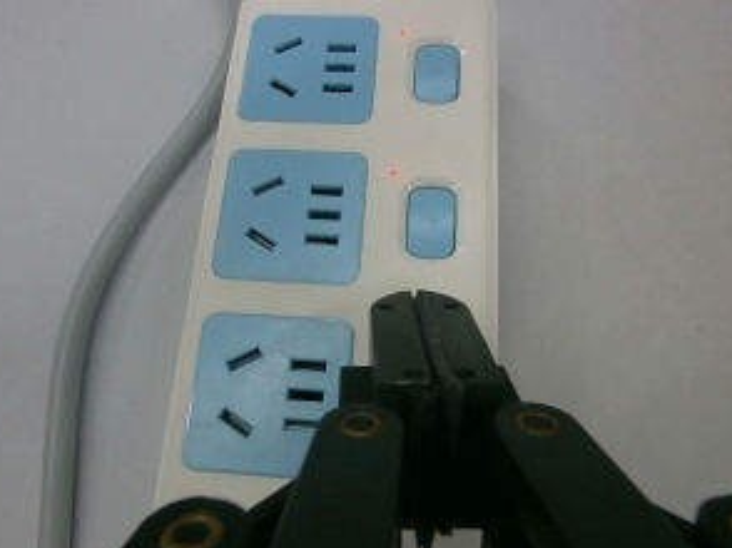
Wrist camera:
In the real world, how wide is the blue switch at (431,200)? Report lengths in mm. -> The blue switch at (431,200): about 11 mm.
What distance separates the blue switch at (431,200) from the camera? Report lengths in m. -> I'd say 0.131 m.
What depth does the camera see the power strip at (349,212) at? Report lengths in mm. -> Estimated at 129 mm.
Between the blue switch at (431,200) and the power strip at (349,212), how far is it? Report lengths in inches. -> Approximately 0.8 in.
